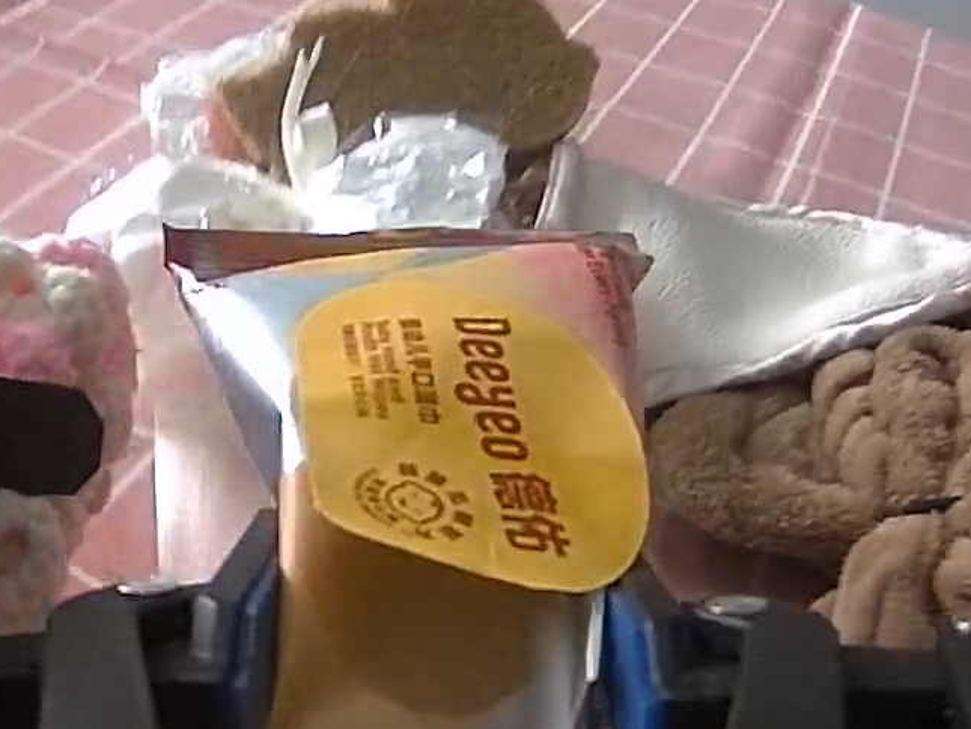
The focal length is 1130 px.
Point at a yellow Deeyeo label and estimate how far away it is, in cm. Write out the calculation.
Position in the image: (467, 437)
Endpoints: (296, 373), (647, 484)
Size in pixels = √((647 − 296)² + (484 − 373)²) = 368 px
True size ≈ 4.9 cm
Distance = focal length × true size ÷ size in pixels = 1130 × 4.9 ÷ 368 = 15.0 cm
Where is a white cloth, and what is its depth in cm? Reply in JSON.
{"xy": [751, 294], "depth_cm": 31.4}
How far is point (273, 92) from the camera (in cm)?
32.2
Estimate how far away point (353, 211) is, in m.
0.269
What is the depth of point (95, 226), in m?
0.278
